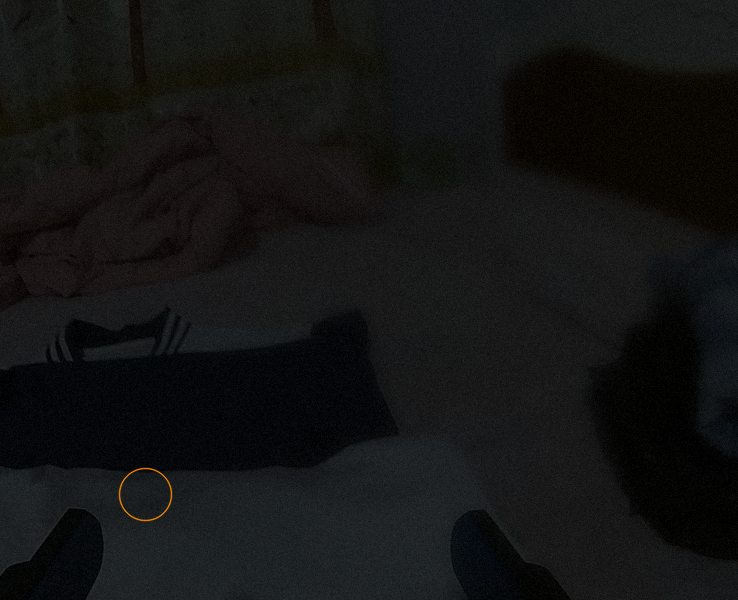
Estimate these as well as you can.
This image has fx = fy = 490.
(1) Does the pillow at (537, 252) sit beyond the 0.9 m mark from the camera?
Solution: no
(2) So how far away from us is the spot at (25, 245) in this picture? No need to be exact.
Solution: about 0.71 m
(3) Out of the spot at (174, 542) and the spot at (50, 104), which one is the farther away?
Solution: the spot at (50, 104)
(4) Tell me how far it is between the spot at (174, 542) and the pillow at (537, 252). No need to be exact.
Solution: about 0.54 m
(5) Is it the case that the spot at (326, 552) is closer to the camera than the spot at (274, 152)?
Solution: yes
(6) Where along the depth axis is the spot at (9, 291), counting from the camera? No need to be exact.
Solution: about 0.69 m
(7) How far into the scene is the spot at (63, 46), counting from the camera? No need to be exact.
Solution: about 0.94 m
